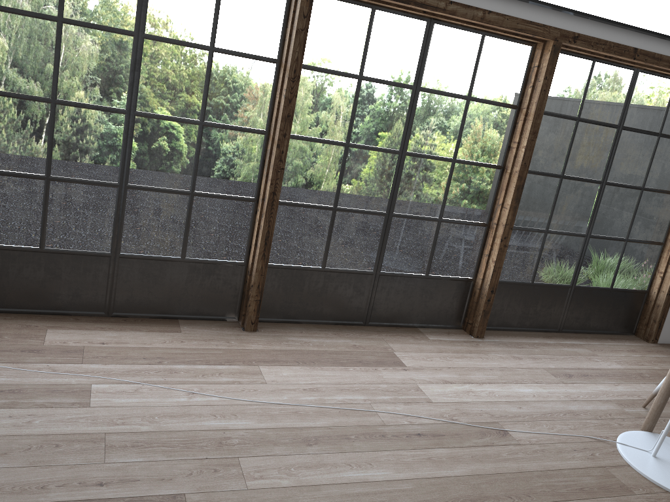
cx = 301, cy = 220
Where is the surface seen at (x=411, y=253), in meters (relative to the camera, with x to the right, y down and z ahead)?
(0.79, 0.24, 4.14)

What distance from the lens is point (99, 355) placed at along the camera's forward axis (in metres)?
3.13

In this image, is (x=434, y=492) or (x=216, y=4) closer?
(x=434, y=492)

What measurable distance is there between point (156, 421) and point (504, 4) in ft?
10.4

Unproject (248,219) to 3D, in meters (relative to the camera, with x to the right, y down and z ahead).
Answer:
(-0.34, 0.00, 3.70)

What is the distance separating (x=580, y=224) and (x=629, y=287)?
0.87m

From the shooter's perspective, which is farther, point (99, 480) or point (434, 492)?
point (434, 492)

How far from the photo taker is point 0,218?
326 centimetres

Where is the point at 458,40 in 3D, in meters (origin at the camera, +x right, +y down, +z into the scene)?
(1.03, -1.18, 3.81)

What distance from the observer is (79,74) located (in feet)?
10.4

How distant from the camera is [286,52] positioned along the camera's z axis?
3.42 metres

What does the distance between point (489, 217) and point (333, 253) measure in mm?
1228

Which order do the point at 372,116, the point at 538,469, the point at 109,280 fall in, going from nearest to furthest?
1. the point at 538,469
2. the point at 109,280
3. the point at 372,116

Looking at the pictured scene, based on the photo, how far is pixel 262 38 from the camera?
3428mm

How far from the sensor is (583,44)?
3923mm

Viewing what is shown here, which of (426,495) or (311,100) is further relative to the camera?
(311,100)

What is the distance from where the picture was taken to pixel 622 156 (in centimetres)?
447

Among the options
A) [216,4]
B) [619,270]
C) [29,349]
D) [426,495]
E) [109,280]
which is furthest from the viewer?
[619,270]

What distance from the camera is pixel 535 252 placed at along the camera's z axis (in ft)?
14.7

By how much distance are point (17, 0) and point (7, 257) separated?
1.42 metres

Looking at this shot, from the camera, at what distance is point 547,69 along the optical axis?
3892mm

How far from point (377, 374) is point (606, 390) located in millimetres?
1619

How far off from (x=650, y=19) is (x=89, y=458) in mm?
4543
